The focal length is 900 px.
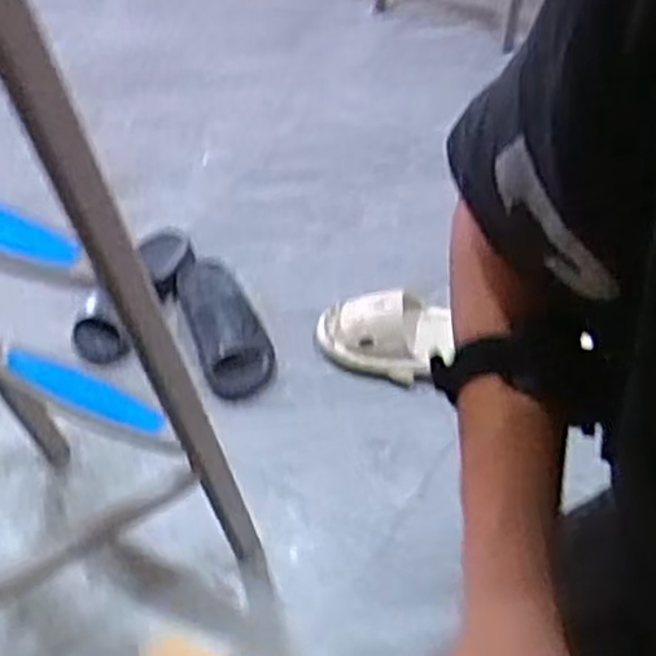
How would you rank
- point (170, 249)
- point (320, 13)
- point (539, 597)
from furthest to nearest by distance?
point (320, 13) → point (170, 249) → point (539, 597)

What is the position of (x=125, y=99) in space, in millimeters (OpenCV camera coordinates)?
(-372, -418, 1694)

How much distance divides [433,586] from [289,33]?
1173 millimetres

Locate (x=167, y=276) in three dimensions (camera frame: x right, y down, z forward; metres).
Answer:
(-0.242, -0.076, 1.375)

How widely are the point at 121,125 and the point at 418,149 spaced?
0.53m

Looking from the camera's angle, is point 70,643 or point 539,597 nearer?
point 539,597

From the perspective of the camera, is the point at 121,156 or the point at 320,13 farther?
the point at 320,13

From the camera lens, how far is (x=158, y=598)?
1091 mm

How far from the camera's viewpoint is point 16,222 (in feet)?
2.51

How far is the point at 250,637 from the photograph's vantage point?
1.06 meters

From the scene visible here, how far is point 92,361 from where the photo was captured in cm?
133.1

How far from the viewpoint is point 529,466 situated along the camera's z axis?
391 mm

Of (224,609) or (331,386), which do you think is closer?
(224,609)

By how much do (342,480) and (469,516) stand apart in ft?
2.67

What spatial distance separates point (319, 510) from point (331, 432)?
11.5 cm

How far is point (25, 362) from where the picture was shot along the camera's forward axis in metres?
1.00

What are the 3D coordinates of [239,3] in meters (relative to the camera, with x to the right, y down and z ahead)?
(-0.182, -0.668, 1.912)

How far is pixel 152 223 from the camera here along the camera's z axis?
1.54 m

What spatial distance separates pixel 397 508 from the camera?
116.9 cm

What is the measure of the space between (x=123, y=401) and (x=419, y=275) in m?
0.60

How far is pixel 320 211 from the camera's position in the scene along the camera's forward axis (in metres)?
1.50

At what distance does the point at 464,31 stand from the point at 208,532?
1.14 meters

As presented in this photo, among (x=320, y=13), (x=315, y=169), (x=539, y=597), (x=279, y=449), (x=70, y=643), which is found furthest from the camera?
(x=320, y=13)
